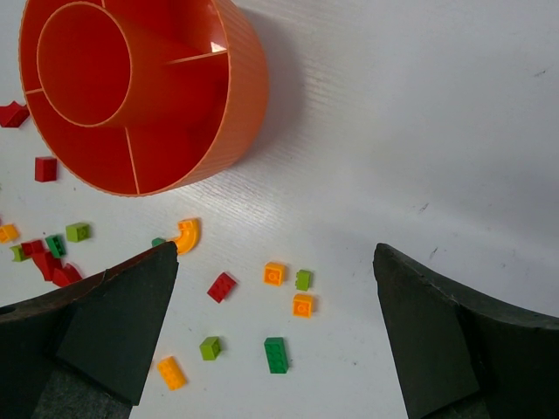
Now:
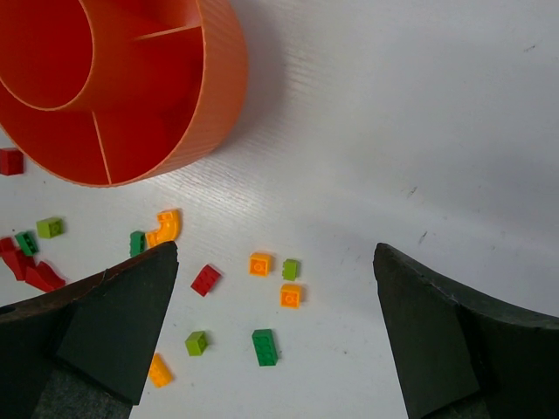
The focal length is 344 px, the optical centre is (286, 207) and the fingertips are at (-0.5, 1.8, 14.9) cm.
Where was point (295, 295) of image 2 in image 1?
[307, 305]
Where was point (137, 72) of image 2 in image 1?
[168, 93]
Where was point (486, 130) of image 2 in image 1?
[499, 145]
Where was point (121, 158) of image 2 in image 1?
[150, 170]
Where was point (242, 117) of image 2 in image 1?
[261, 133]
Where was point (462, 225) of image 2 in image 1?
[473, 240]
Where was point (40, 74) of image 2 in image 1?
[82, 94]
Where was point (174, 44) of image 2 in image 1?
[202, 67]
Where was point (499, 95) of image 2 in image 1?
[512, 113]
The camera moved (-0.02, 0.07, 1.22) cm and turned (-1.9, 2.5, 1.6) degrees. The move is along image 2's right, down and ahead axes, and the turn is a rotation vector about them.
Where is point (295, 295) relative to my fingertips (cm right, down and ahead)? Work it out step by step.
In image 1: (307, 305)
Lens distortion: small
Corrected for the turn = (307, 305) rotated by (1.9, -2.5, -1.6) degrees = (294, 292)
Parallax in y = 292 - 295 = -3 px, too small to triangulate
Depth ≈ 28.7 cm
Right of the camera = (x - centre x) × depth / focal length = (295 - 286) × 28.7 / 344 = 0.8 cm
Down from the camera = (y - centre y) × depth / focal length = (295 - 207) × 28.7 / 344 = 7.3 cm
From the fingertips = (right, down, depth) - fingertips = (0.8, 7.3, 28.7) - (-0.5, 1.8, 14.9) = (1.3, 5.5, 13.8) cm
Between the fingers? no
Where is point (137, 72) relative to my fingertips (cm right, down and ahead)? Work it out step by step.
In image 1: (168, 93)
Lens distortion: small
Corrected for the turn = (168, 93) rotated by (1.9, -2.5, -1.6) degrees = (146, 82)
Parallax in y = 82 - 72 = 10 px
Pixels from centre = 82 - 207 = -125 px
Depth = (focal length × move down - pixels from centre × move ahead) / parallax = (344 × 0.07 - (-125) × 1.22) / 10 = (24.08 - (-152.5)) / 10 = 176.58 / 10 = 17.7 cm
Right of the camera = (x - centre x) × depth / focal length = (137 - 286) × 17.7 / 344 = -7.7 cm
Down from the camera = (y - centre y) × depth / focal length = (72 - 207) × 17.7 / 344 = -6.9 cm
From the fingertips = (right, down, depth) - fingertips = (-7.7, -6.9, 17.7) - (-0.5, 1.8, 14.9) = (-7.2, -8.7, 2.8) cm
Between the fingers? no
